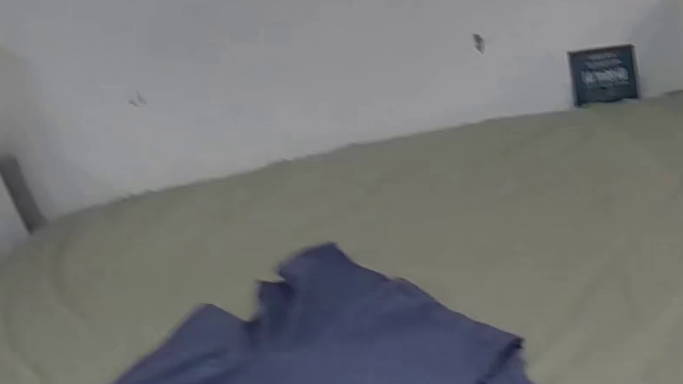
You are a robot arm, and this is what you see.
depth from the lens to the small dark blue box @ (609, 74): 114.3 centimetres.
